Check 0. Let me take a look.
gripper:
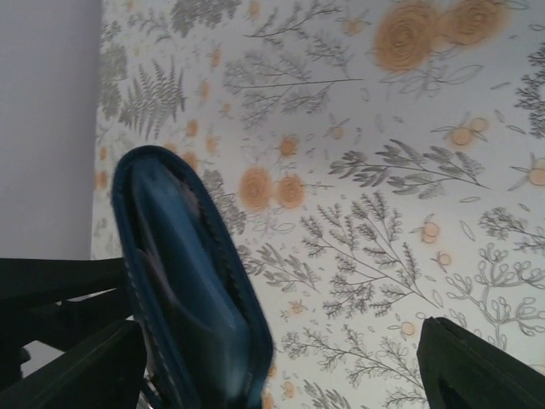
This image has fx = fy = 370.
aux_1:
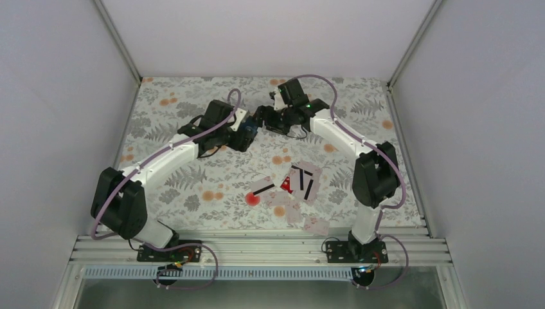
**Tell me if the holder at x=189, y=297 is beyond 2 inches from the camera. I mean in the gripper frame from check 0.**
yes

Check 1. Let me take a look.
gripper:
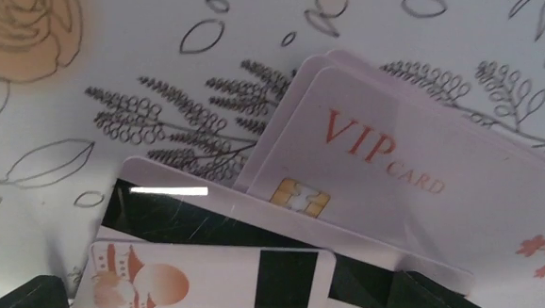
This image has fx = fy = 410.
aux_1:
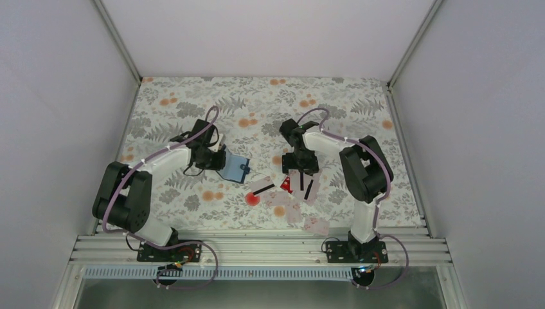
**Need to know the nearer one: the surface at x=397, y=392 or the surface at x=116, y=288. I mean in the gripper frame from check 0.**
the surface at x=116, y=288

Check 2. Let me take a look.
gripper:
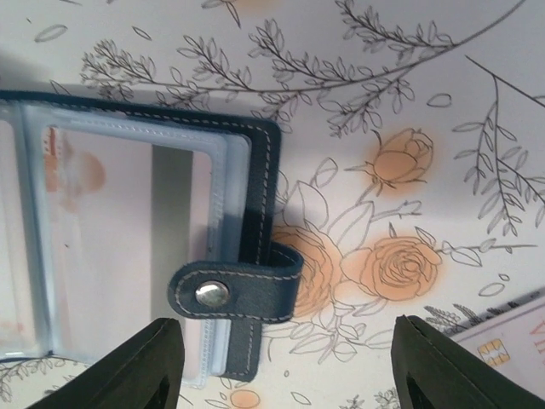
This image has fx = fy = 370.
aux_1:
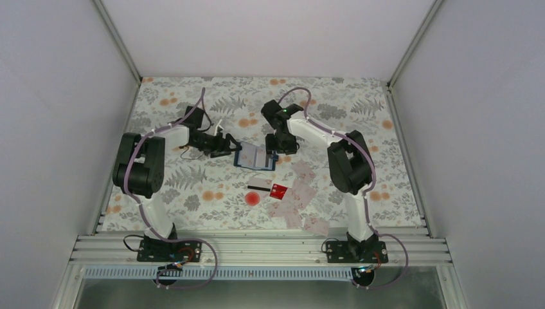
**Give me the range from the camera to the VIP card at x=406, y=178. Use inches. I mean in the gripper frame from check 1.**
approx. 3.5 inches

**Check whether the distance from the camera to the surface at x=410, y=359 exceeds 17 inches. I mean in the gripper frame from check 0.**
no

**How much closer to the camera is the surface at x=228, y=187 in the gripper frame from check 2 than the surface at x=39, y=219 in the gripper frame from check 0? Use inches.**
18.4 inches

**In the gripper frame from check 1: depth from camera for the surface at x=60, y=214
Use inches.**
approx. 3.3 inches

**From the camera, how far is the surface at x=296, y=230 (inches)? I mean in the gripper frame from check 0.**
approx. 12.1 inches

